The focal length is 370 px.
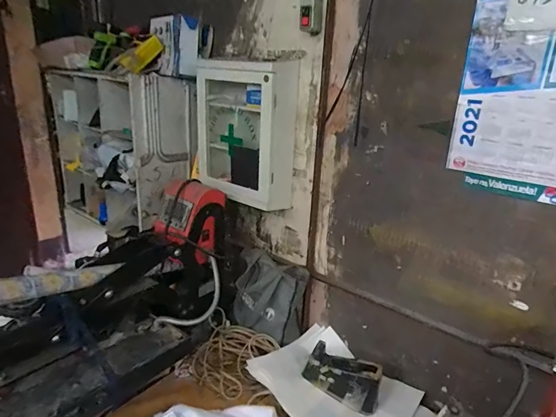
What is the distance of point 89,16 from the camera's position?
57.33 inches

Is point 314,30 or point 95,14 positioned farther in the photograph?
point 95,14

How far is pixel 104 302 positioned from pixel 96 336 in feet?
0.291

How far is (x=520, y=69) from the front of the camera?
2.269 feet

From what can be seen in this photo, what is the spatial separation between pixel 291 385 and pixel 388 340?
30.3 cm

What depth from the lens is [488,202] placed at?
2.561ft

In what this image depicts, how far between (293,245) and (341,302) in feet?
0.746

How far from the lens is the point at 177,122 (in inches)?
48.22

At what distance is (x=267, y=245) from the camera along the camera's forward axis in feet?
4.160

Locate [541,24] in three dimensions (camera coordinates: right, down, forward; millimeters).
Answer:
(498, -348, 658)

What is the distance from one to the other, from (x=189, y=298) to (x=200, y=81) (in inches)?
25.04

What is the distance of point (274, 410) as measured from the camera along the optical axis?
35.42 inches

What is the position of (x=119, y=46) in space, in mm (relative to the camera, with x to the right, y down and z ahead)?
(-513, -525, 1240)

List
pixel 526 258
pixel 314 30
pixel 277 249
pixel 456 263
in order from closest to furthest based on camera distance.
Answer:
pixel 526 258
pixel 456 263
pixel 314 30
pixel 277 249

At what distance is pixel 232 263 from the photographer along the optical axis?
1199mm

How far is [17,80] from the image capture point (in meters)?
2.075

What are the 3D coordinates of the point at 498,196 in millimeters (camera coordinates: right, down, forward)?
(480, -25, 766)

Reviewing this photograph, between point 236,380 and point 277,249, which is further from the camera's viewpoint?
point 277,249

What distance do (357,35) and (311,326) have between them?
2.815 ft

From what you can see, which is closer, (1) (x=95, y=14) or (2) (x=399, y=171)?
(2) (x=399, y=171)

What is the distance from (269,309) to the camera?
108.6cm

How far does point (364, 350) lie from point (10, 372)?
0.863 meters

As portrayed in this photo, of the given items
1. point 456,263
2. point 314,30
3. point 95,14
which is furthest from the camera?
point 95,14
